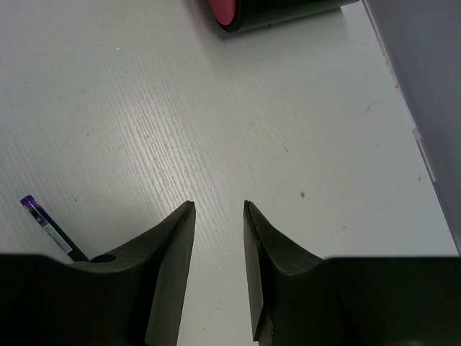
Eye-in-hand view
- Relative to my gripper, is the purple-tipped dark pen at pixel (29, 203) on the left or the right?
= left
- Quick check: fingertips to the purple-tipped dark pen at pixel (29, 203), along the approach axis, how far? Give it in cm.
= 4.7
